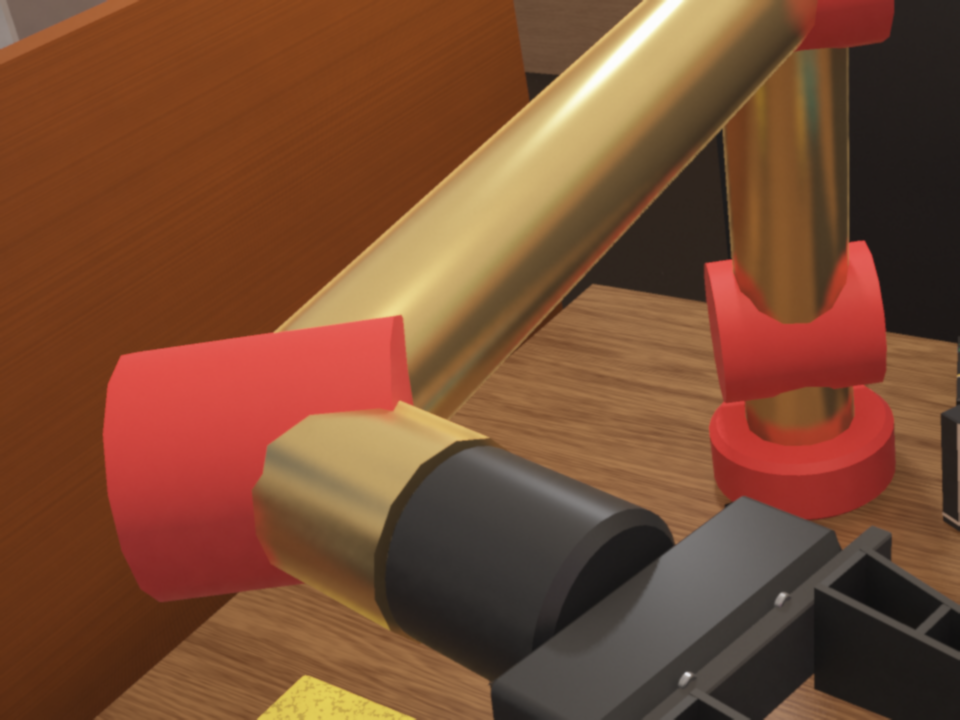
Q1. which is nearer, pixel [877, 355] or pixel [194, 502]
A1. Pixel [194, 502]

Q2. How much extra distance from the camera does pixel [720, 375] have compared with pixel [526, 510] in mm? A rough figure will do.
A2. About 419 millimeters

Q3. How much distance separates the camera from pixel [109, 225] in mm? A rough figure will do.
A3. About 733 millimeters

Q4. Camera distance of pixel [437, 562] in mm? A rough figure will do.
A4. About 353 millimeters

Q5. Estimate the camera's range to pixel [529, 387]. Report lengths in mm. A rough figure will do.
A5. About 927 millimeters

